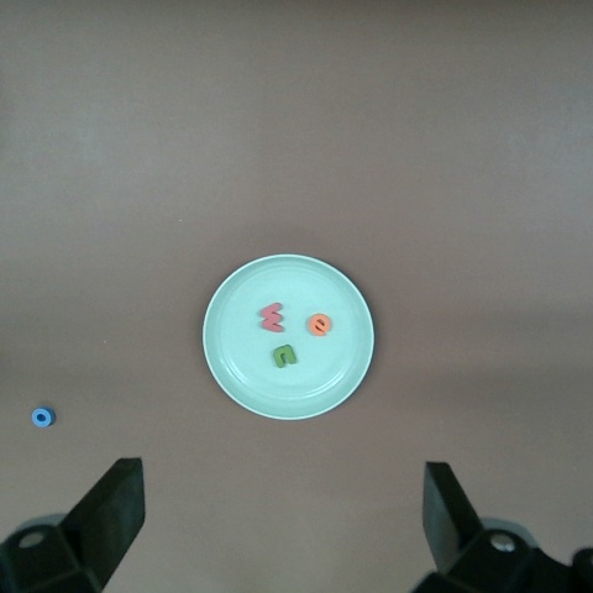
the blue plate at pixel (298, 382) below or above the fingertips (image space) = above
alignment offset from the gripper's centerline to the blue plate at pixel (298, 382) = 0.4 inches to the left; 3.6 inches down
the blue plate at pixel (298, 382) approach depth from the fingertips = 16.4 inches
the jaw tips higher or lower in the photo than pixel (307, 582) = higher
